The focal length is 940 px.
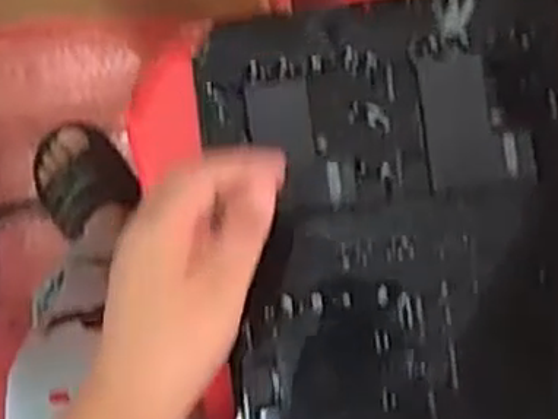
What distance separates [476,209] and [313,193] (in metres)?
0.093

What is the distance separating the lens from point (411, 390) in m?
0.538

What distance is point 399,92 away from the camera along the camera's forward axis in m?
0.551

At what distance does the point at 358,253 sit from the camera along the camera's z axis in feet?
1.776

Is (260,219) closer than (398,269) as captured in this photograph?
Yes

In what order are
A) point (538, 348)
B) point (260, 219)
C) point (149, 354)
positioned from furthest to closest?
point (538, 348) → point (260, 219) → point (149, 354)

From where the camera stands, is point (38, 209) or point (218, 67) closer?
point (218, 67)

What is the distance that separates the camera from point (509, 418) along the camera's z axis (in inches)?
21.02

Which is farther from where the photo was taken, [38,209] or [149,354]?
[38,209]

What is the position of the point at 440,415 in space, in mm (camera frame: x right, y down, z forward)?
(92, 117, 535)

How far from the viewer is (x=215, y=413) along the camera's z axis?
573 mm

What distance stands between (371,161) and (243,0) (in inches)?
16.01

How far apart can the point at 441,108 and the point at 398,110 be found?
0.081ft

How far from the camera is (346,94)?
552 mm

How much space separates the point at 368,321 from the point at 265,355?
0.062m

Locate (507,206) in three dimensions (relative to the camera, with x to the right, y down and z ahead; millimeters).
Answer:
(128, -1, 542)

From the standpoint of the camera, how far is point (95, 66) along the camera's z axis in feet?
3.619

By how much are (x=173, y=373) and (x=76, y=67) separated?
77.7 centimetres

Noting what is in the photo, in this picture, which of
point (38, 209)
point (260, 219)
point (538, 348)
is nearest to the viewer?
point (260, 219)

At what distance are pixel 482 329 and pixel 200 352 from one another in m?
0.212

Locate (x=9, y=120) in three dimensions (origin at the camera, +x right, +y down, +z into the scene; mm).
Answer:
(-328, -109, 1134)

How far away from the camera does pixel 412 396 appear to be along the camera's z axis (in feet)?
1.761

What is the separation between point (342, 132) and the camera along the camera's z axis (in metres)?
0.552
